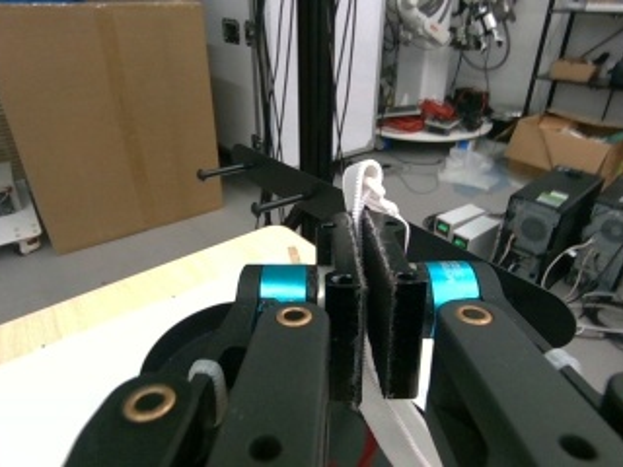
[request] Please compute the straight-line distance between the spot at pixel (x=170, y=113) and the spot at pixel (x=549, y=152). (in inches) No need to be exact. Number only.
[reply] 77
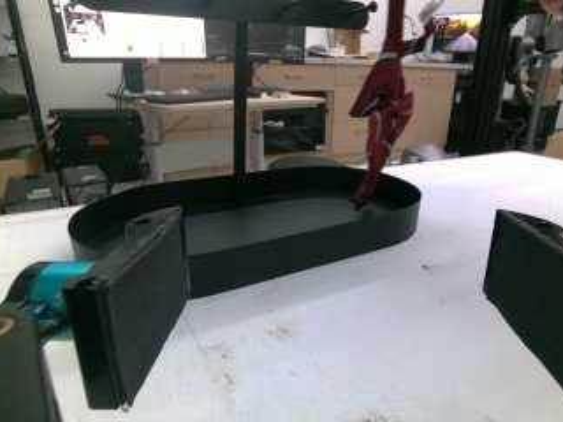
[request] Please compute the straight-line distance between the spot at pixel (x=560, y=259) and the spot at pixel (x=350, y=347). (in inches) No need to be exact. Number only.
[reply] 6
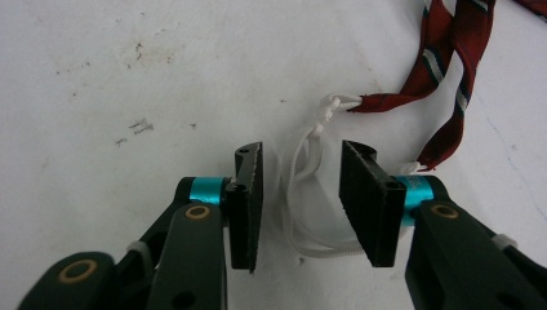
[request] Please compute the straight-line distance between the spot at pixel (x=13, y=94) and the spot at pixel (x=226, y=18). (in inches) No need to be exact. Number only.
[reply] 4
